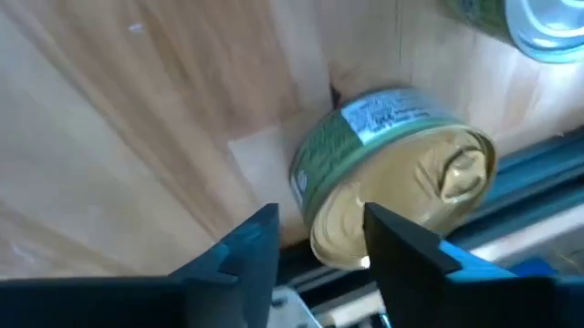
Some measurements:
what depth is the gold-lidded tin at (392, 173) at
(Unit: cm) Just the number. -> 11.8
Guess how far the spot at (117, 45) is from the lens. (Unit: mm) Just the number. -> 87
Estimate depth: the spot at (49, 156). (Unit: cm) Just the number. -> 10.2
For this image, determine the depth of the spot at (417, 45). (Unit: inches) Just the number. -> 4.6
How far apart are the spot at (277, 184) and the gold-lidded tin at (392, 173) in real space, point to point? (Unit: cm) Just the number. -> 5.5
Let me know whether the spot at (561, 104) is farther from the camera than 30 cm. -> No.
